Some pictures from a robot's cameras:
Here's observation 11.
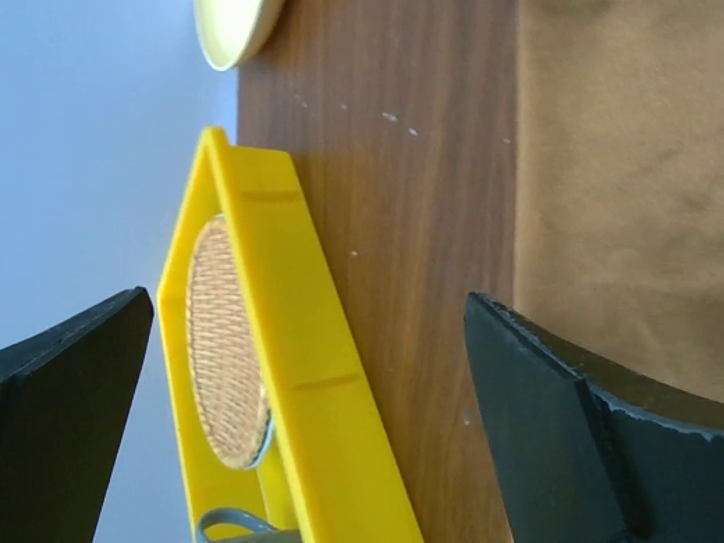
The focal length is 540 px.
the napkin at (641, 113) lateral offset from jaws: right 10.1 cm
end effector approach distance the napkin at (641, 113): 5.0 cm
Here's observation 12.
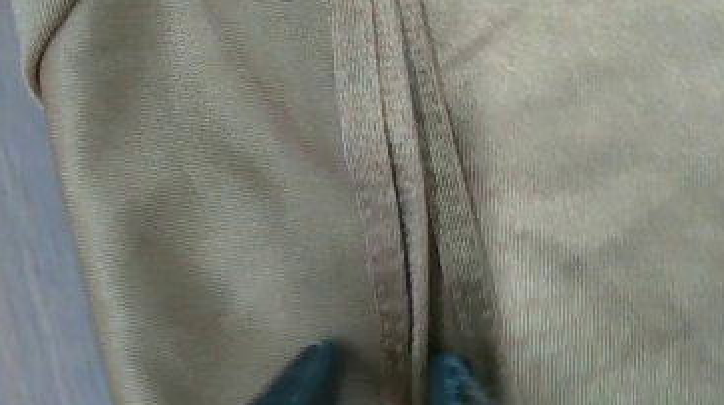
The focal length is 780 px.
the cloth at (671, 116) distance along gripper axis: 2.9 cm
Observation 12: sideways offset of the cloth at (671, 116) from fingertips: right 5.3 cm
